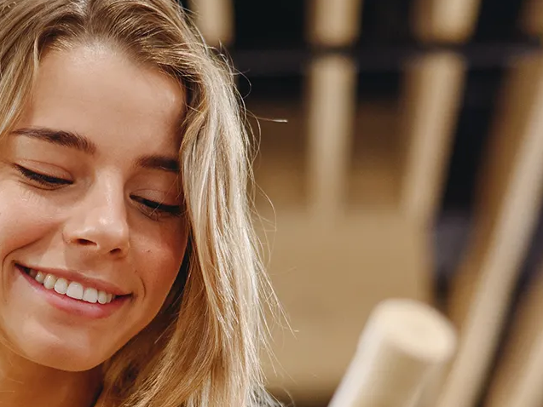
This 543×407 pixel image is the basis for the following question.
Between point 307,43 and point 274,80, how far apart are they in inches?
37.2

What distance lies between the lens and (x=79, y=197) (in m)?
1.07

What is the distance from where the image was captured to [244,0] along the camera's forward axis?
405cm

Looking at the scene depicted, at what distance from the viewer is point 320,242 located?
15.2 ft

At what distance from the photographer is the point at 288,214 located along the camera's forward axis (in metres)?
4.62

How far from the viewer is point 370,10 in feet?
13.9

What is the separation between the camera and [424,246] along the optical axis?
4638 mm

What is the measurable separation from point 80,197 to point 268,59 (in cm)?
248

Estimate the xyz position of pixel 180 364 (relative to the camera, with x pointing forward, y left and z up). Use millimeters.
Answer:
(1129, 73, -128)

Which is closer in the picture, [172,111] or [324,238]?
[172,111]

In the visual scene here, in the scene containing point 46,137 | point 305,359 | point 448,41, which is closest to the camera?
point 46,137

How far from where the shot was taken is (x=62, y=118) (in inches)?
42.1

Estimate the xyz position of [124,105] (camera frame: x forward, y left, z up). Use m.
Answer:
(1.08, 0.11, 0.07)

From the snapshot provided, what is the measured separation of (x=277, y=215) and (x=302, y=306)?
307 millimetres

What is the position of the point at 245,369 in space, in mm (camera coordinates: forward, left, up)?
(1135, 21, -133)

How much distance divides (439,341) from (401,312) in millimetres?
24

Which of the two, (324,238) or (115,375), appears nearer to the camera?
(115,375)

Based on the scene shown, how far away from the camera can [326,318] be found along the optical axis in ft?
15.2

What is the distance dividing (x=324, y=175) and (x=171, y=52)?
317 cm

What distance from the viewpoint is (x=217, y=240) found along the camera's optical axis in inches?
43.2

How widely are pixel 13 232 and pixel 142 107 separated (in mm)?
137

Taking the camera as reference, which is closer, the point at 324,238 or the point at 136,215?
the point at 136,215

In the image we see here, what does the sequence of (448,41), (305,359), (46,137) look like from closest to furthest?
(46,137) → (448,41) → (305,359)
